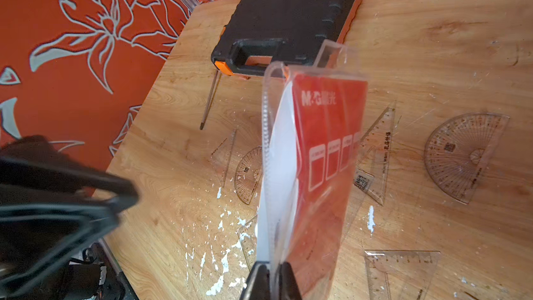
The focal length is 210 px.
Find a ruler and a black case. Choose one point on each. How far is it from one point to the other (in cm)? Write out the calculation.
Ruler: at (399, 271), depth ~ 22.4 cm
Black case: at (291, 13), depth ~ 37.3 cm
Gap across the image ~ 35.9 cm
Depth gap = 37.3 - 22.4 = 14.9 cm
Total distance = sqrt(gap across the image**2 + depth gap**2) = sqrt(35.9**2 + 14.9**2) = 38.9 cm
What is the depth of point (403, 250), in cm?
22.9
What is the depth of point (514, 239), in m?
0.192
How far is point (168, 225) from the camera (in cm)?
42.9
